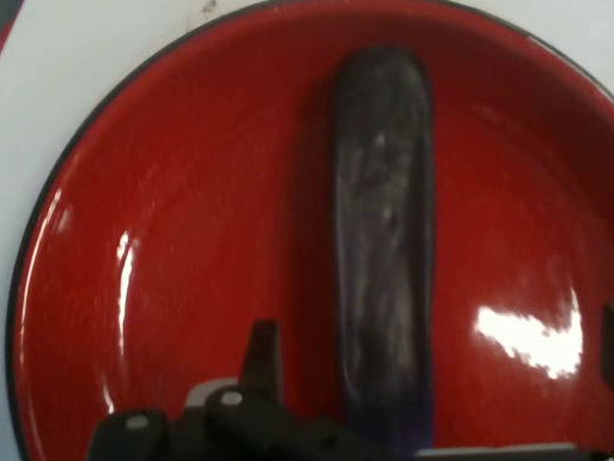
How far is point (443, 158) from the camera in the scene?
290mm

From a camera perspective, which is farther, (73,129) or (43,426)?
(73,129)

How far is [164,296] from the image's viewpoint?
27.9cm

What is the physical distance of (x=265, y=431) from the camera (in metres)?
0.12

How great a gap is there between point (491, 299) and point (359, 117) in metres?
0.09

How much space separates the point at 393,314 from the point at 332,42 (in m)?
0.11

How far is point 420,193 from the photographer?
258 millimetres

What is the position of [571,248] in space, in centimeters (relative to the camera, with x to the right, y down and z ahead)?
(10.1, 0.7, 28.0)

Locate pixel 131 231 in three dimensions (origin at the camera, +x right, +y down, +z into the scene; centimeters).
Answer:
(-6.8, 0.0, 28.1)

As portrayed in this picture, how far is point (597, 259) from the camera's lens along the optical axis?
0.908ft

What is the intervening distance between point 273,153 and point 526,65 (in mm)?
102

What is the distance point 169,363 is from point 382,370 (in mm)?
83

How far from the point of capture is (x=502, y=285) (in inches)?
11.15

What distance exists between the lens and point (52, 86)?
293mm

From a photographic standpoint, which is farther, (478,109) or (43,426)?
(478,109)

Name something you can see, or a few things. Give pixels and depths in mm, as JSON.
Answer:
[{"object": "eggplant", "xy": [383, 248], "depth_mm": 252}]

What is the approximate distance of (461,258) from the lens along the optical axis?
285 millimetres
